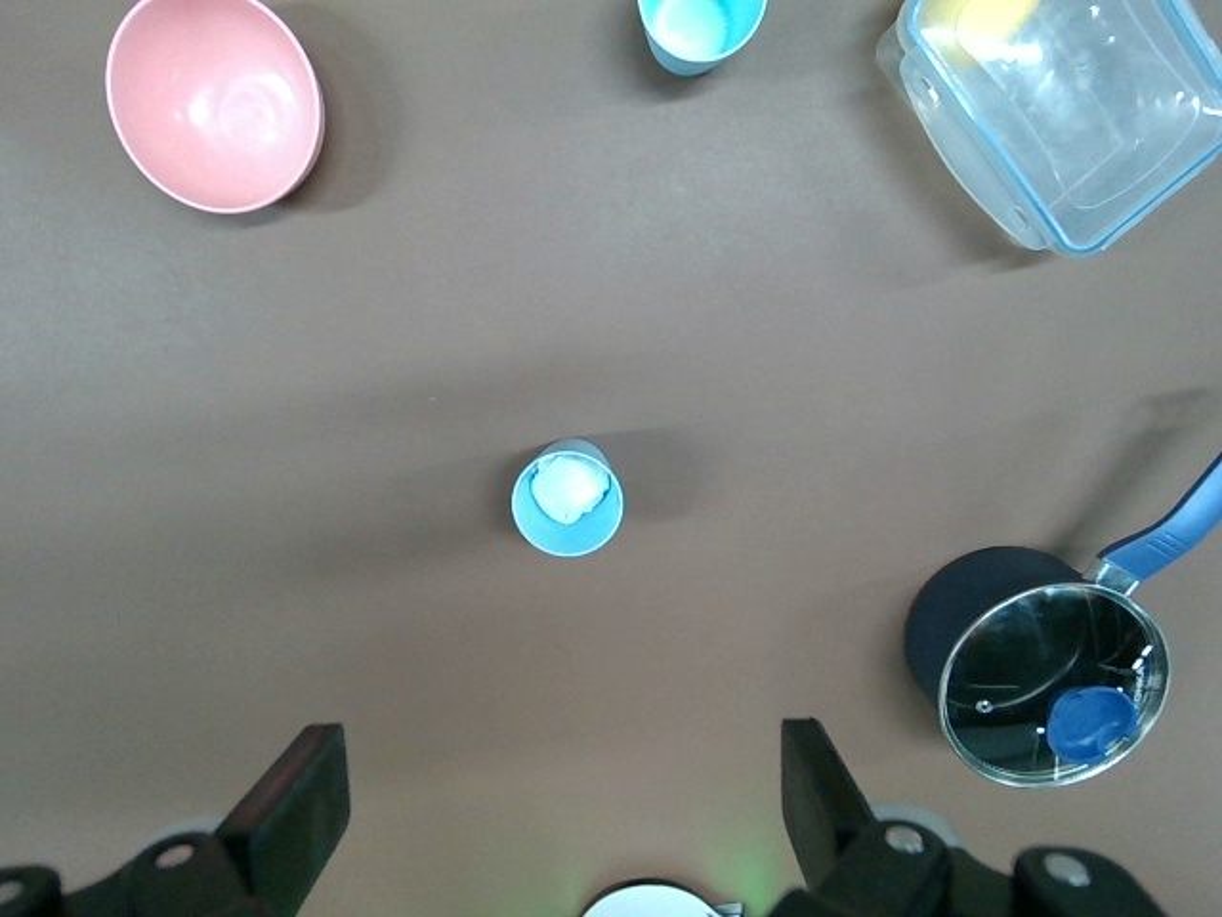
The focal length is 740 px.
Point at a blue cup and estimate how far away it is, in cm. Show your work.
Pixel: (562, 539)
Opposite edges: (540, 455), (593, 550)
Apparent size = √((593 - 540)² + (550 - 455)²) = 109 px
Physical size ≈ 8.4 cm
Depth = focal length · physical size / apparent size = 740 · 8.4 / 109 = 57.0 cm
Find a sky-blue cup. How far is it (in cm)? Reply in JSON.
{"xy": [694, 37], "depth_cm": 50.2}
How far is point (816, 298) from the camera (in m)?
0.551
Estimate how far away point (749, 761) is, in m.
0.655
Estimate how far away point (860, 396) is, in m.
0.569
